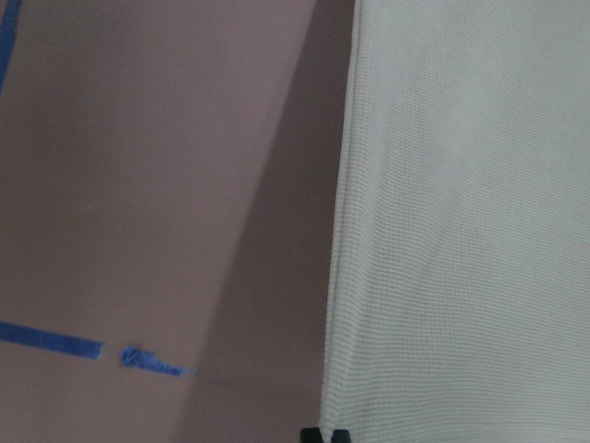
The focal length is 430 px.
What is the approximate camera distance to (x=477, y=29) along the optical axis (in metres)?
0.26

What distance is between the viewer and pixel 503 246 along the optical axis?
0.846 ft

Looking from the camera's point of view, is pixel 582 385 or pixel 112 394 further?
pixel 582 385

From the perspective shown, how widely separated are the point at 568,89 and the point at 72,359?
340 millimetres

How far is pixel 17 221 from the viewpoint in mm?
235

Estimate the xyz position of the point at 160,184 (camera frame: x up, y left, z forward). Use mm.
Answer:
(23, 77, 244)

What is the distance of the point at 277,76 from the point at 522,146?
15.9 centimetres

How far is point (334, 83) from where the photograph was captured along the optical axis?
0.840 feet

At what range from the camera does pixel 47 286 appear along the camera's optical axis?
236mm

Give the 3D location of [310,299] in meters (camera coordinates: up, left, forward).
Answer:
(-0.044, -0.009, 0.251)

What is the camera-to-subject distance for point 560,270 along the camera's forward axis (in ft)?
0.88

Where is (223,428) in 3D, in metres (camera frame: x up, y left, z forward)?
(-0.117, 0.041, 0.245)

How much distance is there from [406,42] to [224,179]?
5.12 inches

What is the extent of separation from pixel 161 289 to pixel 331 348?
11.6cm

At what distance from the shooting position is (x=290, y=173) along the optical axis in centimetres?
25.2

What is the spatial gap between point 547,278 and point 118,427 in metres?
0.27

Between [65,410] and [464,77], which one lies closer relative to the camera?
[65,410]

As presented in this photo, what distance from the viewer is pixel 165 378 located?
24.2 centimetres

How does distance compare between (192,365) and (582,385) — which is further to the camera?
(582,385)

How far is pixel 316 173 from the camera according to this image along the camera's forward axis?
254 mm

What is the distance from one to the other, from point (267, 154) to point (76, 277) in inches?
5.02
